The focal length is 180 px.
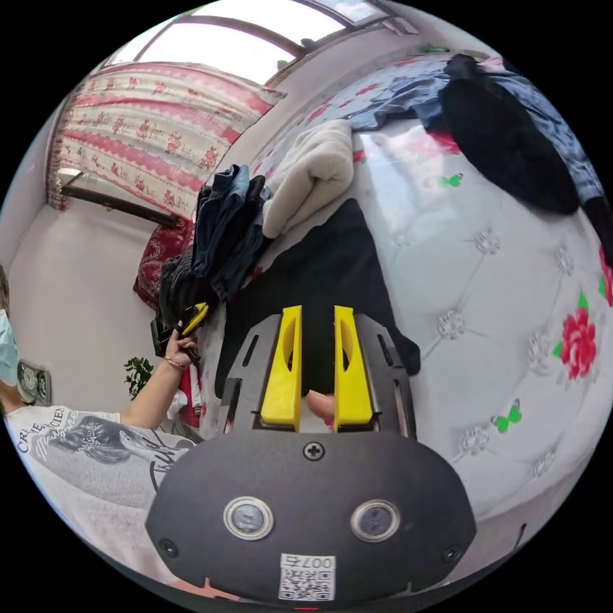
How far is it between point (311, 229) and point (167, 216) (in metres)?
1.507

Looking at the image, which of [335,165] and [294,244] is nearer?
[335,165]

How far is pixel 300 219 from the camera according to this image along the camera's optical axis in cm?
37.7

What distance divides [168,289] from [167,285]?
0.016 metres

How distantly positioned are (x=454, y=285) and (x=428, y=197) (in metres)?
0.136

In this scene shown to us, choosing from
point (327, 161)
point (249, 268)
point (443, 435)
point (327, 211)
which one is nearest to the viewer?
point (443, 435)

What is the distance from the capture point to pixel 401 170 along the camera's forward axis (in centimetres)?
22.5

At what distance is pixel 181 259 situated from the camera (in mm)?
646

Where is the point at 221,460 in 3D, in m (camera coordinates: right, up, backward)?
(-0.027, -0.045, -0.040)

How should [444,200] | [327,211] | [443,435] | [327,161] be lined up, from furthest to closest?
[327,211]
[327,161]
[444,200]
[443,435]

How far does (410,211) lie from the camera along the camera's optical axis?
20.5 centimetres

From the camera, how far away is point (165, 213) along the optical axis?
3.494 ft

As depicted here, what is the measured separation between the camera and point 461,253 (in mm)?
150

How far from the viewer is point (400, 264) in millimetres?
205

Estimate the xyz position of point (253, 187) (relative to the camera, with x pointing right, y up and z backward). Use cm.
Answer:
(-14.4, 33.2, -39.8)

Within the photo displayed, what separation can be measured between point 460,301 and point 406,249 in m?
0.094

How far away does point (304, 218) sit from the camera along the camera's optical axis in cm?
37.6

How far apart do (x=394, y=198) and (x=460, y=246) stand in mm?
132

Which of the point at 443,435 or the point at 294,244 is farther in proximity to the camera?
the point at 294,244

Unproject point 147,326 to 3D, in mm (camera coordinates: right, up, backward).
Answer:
(-1361, -119, -1165)

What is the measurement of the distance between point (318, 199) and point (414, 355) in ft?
1.077

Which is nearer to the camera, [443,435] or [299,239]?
[443,435]

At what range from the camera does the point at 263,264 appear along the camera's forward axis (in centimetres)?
48.3
